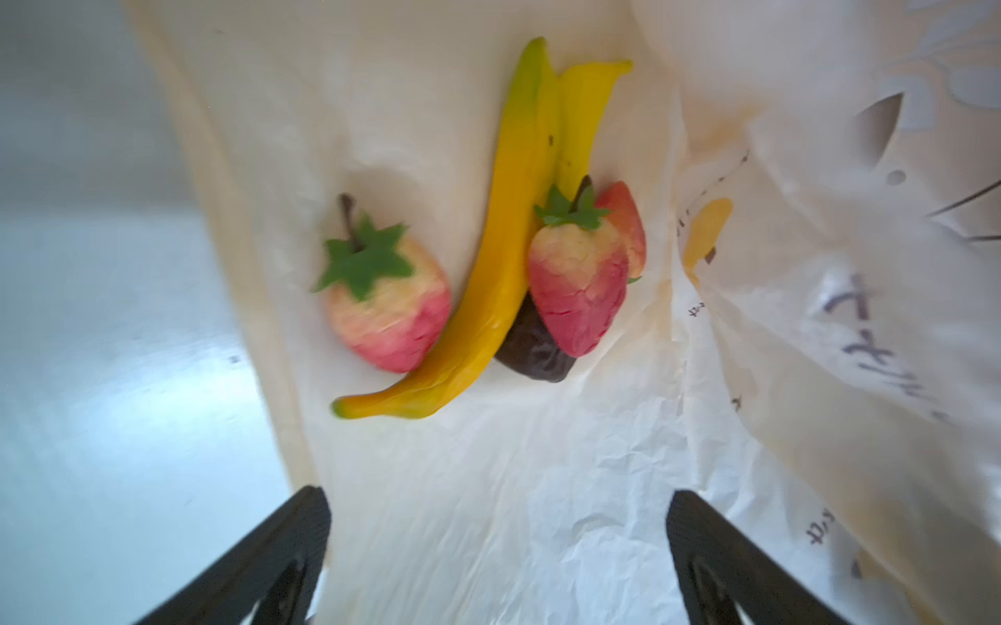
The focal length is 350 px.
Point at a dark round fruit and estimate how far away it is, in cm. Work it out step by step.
Position in the image: (534, 357)
Edges: (512, 327), (576, 360)
Span in pixels = √((576 - 512)² + (360 - 327)²) = 72 px
Physical span ≈ 4.5 cm
Distance from the camera = focal length · physical span / span in pixels = 350 · 4.5 / 72 = 21.9 cm
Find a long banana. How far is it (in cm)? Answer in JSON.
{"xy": [499, 255], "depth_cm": 19.3}
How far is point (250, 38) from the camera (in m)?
0.11
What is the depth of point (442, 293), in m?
0.16
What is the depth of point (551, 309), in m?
0.18
